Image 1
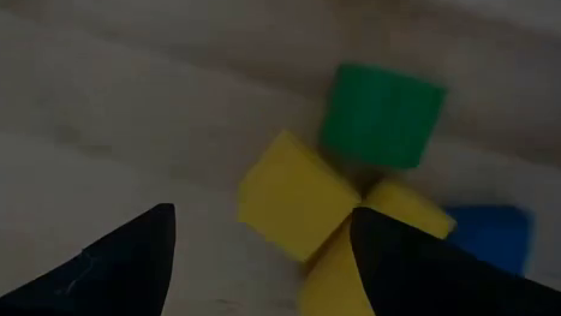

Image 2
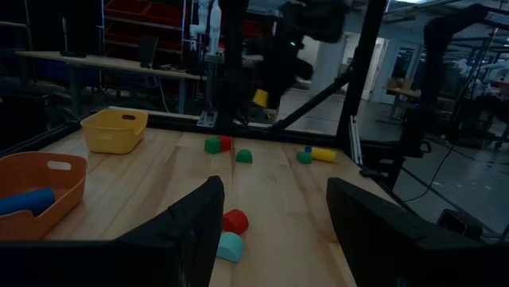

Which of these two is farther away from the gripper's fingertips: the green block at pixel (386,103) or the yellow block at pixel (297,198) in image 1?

The green block

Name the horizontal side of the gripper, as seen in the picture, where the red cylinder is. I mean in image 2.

Left

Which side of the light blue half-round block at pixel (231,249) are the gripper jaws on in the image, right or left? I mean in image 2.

Right

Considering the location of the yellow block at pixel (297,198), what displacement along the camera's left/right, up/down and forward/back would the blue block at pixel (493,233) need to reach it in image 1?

7.6 cm left, then 1.5 cm up, then 1.6 cm back

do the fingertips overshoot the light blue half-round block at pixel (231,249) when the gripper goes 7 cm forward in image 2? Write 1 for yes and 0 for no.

0

